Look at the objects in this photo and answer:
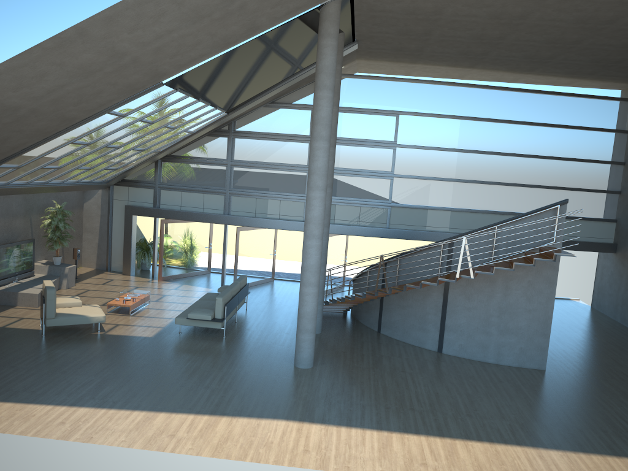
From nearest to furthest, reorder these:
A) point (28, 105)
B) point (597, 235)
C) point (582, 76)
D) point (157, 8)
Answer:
point (157, 8)
point (28, 105)
point (582, 76)
point (597, 235)

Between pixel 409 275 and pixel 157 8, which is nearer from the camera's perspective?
pixel 157 8

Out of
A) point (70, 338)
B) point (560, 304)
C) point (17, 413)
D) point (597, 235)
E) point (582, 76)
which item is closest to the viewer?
point (17, 413)

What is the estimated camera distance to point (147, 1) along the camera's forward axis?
687 centimetres

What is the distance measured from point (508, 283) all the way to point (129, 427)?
7.88 meters

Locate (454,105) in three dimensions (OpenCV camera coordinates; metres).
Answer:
(4.18, -3.87, 16.22)

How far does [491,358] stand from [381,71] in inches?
387

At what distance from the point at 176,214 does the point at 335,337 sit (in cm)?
709

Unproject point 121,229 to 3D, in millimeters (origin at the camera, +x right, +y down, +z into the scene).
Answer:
(-6361, -212, 17935)

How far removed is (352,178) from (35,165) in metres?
8.54

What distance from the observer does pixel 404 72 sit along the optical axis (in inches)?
679

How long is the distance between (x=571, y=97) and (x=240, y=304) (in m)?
11.7

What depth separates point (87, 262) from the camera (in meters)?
18.4

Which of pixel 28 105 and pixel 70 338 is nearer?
pixel 28 105

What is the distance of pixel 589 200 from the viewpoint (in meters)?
17.0

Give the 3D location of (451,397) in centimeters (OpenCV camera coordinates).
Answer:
(246, 289, 970)

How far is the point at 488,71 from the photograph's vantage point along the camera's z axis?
16.1 m

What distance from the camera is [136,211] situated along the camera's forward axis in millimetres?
17363

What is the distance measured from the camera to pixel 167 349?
36.2 feet

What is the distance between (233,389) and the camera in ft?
30.7

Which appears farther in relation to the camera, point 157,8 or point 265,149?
point 265,149

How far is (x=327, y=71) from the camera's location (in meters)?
9.91

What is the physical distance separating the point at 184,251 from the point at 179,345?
691 centimetres
